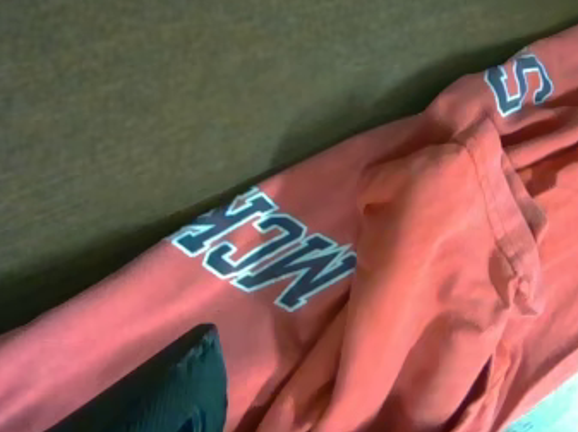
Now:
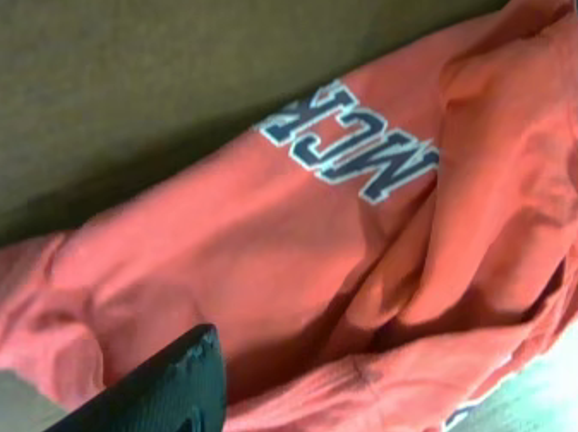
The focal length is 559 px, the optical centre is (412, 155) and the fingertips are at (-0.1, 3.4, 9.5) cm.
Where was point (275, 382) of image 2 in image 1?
out of view
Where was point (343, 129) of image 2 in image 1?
[261, 236]
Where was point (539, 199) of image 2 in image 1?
[458, 304]
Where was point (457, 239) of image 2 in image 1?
[370, 348]
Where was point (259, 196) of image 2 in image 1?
[170, 309]
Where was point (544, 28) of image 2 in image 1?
[457, 133]
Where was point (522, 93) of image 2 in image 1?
[435, 198]
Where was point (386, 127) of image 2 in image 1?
[305, 232]
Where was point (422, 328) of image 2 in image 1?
out of view
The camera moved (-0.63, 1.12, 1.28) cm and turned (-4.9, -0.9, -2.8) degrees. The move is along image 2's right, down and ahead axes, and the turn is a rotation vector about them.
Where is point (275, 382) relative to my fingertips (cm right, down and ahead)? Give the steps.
Match in image 1: out of view, so can't triangulate
Depth by eye: about 24.2 cm
Right of the camera = (x - centre x) * depth / focal length = (275 - 412) * 24.2 / 559 = -5.9 cm
Down from the camera = (y - centre y) * depth / focal length = (382 - 155) * 24.2 / 559 = 9.8 cm
Offset = (right, down, depth) - fingertips = (-5.9, 9.8, 24.2) - (-0.1, 3.4, 9.5) = (-5.8, 6.4, 14.7) cm
Between the fingers? no
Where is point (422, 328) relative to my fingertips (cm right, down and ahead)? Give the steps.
Match in image 1: out of view, so can't triangulate
Depth by eye: about 24.8 cm
Right of the camera = (x - centre x) * depth / focal length = (422 - 412) * 24.8 / 559 = 0.4 cm
Down from the camera = (y - centre y) * depth / focal length = (328 - 155) * 24.8 / 559 = 7.7 cm
Offset = (right, down, depth) - fingertips = (0.4, 7.7, 24.8) - (-0.1, 3.4, 9.5) = (0.5, 4.3, 15.3) cm
Between the fingers? no
